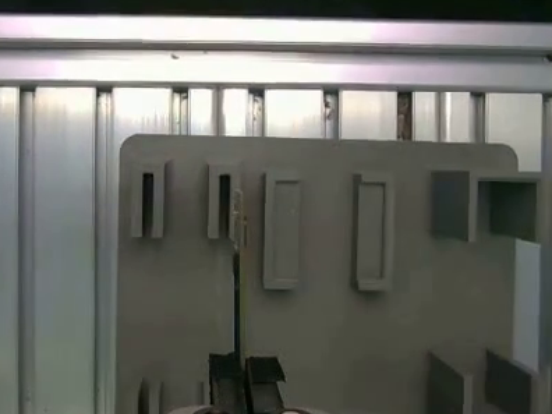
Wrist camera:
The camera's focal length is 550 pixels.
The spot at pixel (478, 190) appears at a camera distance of 302 mm.
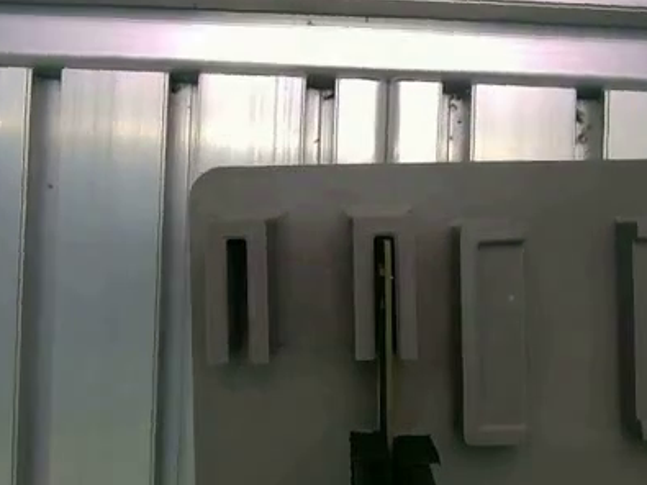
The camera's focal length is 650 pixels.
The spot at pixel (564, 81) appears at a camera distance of 187 mm.
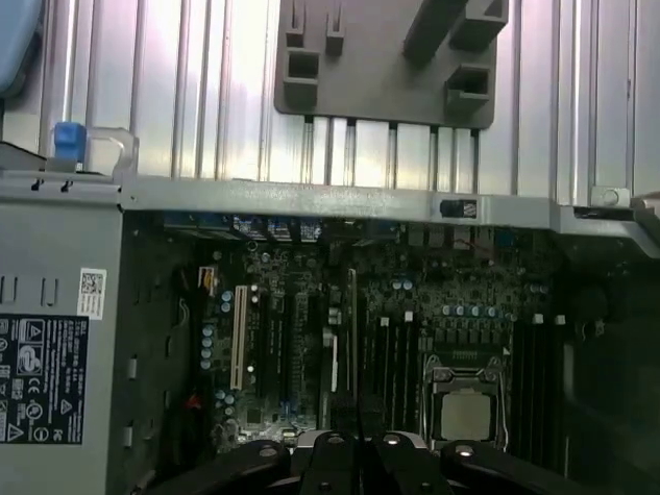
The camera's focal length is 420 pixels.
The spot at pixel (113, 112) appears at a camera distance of 375 mm.
